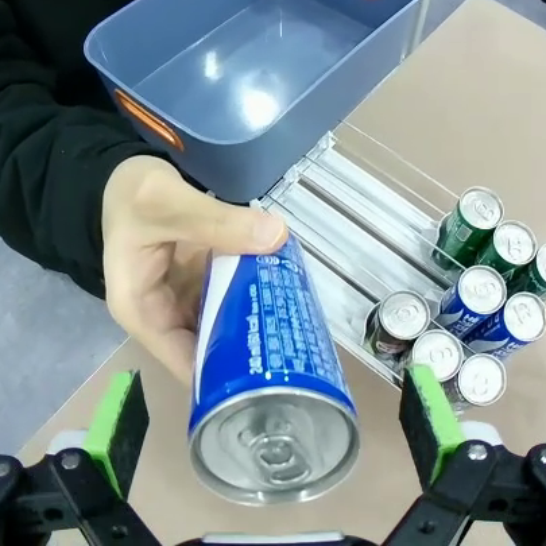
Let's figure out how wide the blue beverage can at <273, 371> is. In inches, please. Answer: Around 1.7 inches
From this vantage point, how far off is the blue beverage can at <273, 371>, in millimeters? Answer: Around 123 millimeters
